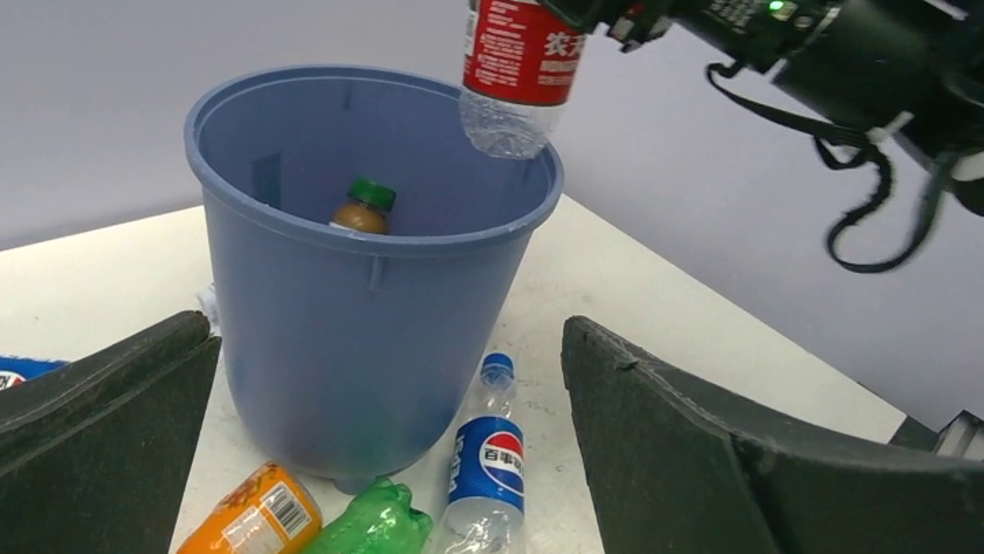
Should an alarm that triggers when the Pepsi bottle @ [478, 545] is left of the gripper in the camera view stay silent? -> yes
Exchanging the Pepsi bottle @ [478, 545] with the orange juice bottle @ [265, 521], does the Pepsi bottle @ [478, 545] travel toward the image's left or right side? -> left
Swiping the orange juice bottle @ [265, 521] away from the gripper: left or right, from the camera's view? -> left
